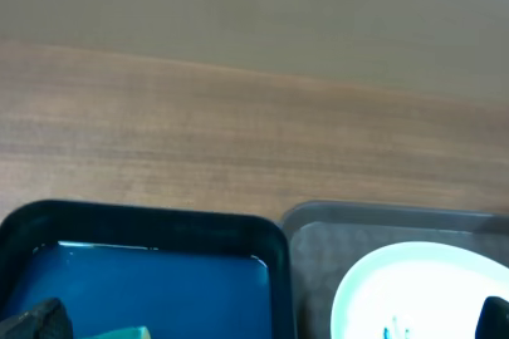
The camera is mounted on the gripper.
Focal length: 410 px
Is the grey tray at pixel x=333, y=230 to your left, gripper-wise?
No
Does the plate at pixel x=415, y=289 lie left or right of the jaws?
right
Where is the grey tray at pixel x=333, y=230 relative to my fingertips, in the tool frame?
2.0 inches to the right, 5.0 inches down, 8.9 inches forward
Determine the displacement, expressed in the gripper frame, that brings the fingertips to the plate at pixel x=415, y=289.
4.3 inches to the right, 5.7 inches down, 6.8 inches forward
